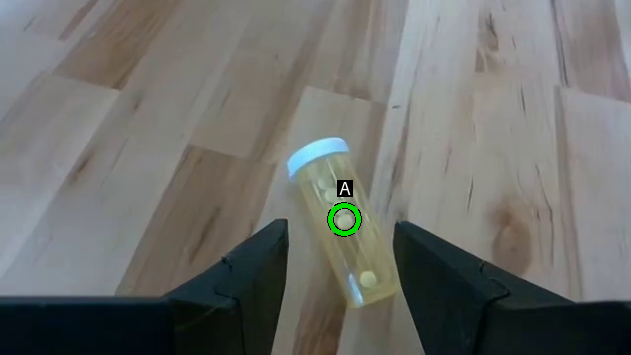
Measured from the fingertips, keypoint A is 2.5 cm away.
